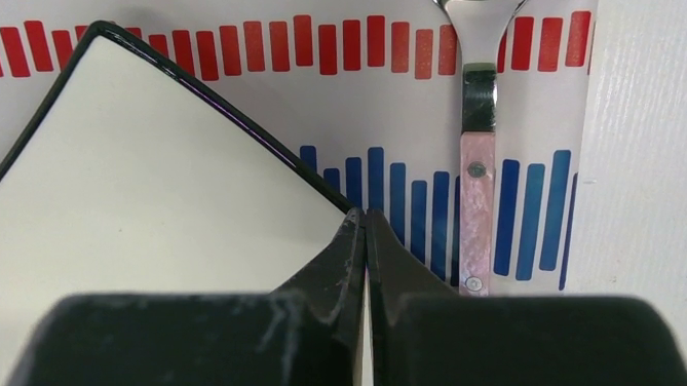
[request] whats the distance to the pink handle at [478, 206] from the gripper fingers
Round it. Don't use digits.
[reply] five centimetres
